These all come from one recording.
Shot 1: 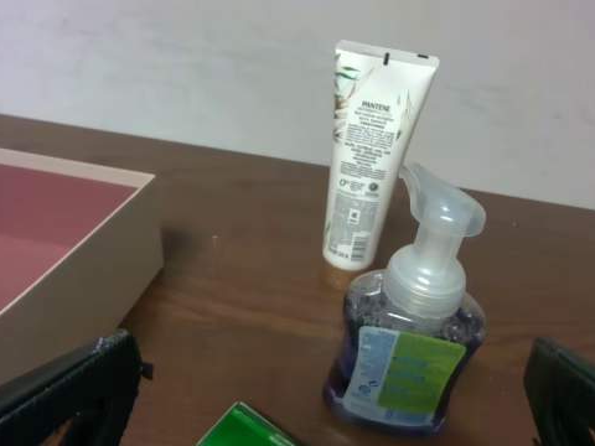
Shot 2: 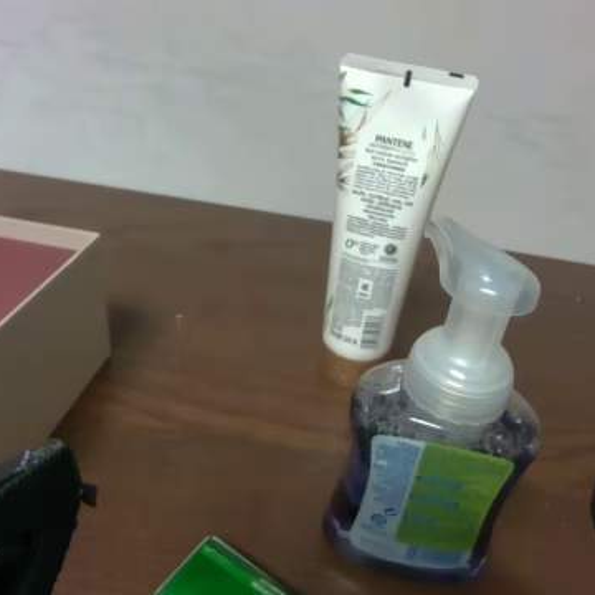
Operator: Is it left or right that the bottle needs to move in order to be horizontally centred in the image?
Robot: left
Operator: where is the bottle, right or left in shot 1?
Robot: right
